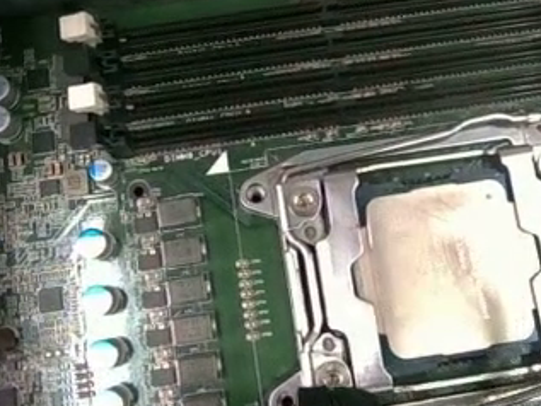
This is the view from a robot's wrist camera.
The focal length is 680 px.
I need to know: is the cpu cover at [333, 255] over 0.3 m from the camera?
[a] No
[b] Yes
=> [a] No
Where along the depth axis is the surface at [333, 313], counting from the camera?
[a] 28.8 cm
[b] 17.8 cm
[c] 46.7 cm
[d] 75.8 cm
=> [b] 17.8 cm
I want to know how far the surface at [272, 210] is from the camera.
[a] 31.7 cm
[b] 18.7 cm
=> [b] 18.7 cm
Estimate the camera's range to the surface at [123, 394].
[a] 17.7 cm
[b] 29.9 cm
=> [a] 17.7 cm
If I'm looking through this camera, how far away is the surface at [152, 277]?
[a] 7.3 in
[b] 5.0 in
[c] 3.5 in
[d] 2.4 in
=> [a] 7.3 in
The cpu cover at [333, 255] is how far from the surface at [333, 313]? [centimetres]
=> 1.5 cm
